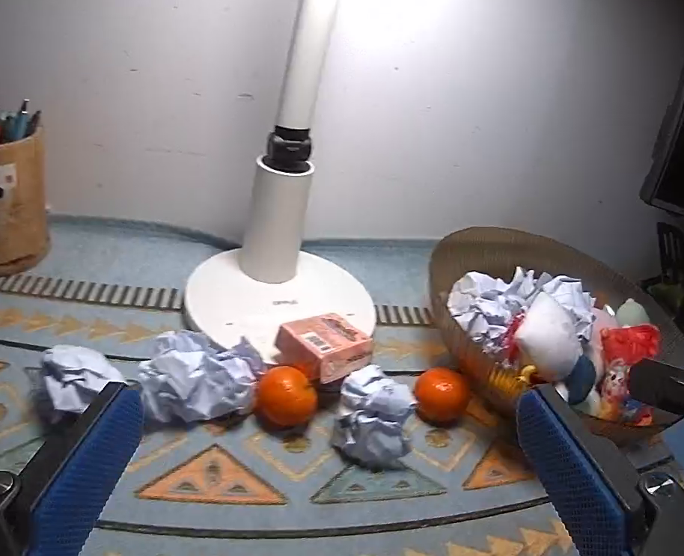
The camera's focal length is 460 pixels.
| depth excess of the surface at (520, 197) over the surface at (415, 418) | 165mm |
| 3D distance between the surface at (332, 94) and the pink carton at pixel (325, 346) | 228mm |
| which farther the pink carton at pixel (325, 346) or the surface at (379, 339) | the surface at (379, 339) |
